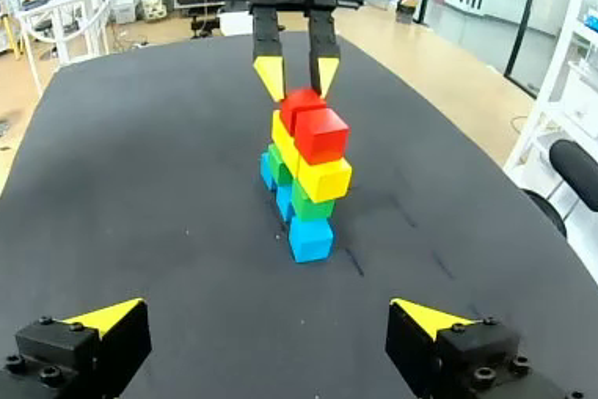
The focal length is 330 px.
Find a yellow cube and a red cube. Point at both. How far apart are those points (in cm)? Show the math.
Yellow cube: at (324, 183), depth ≈ 25.0 cm
Red cube: at (320, 129), depth ≈ 23.3 cm
Gap in the image plane ≈ 3.8 cm
Depth gap = 25.0 - 23.3 = 1.7 cm
Straight-line distance = sqrt(gap in the image plane^2 + depth gap^2) = sqrt(3.8^2 + 1.7^2) = 4.2 cm
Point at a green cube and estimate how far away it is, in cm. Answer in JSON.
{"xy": [309, 211], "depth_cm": 27.5}
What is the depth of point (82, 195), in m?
0.330
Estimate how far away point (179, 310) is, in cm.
24.9
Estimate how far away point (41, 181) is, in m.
0.341
